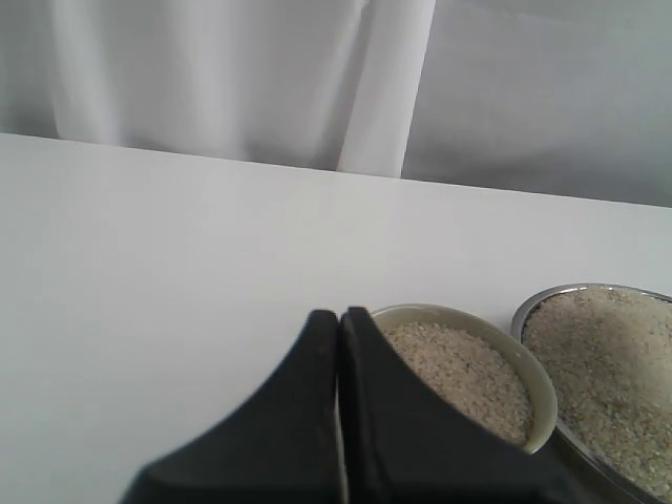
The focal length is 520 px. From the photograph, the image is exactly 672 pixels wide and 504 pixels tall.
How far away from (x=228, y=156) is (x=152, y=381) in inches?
16.07

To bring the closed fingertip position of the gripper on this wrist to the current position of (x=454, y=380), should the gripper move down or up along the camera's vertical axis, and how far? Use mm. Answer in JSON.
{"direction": "down", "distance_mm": 66}

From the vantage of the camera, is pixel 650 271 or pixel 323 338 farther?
pixel 650 271

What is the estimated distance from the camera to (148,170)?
622 millimetres

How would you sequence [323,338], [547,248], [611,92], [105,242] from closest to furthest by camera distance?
[323,338] < [105,242] < [547,248] < [611,92]

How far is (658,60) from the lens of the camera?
649mm

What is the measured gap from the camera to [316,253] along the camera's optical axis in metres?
0.504

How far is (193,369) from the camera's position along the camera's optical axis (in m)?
0.360

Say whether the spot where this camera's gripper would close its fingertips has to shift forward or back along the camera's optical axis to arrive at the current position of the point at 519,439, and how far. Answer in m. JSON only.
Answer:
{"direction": "forward", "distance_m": 0.170}

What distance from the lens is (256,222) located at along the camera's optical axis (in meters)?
0.543

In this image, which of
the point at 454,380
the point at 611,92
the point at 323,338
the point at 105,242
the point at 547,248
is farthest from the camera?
the point at 611,92

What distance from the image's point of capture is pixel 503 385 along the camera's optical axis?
332mm

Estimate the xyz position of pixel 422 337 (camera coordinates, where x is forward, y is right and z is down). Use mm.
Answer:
(368, 63, 77)

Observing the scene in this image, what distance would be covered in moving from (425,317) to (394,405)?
0.315m

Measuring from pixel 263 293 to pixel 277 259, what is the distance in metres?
0.053

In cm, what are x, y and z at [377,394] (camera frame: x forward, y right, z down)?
(8.0, 0.7, 2.5)

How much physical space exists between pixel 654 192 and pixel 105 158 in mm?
750

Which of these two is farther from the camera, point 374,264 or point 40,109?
point 40,109

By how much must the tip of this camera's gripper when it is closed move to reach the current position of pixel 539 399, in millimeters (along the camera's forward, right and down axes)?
(198, 123, 72)

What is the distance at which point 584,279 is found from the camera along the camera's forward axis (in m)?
0.519

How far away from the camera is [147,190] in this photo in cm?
57.6

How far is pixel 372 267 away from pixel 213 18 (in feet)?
1.146

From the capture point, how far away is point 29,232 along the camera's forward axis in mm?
479

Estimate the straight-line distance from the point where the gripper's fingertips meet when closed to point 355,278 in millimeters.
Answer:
353

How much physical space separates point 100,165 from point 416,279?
398 millimetres

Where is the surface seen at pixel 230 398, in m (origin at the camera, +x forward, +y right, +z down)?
(0.341, -0.068, 0.111)

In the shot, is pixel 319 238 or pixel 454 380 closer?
pixel 454 380
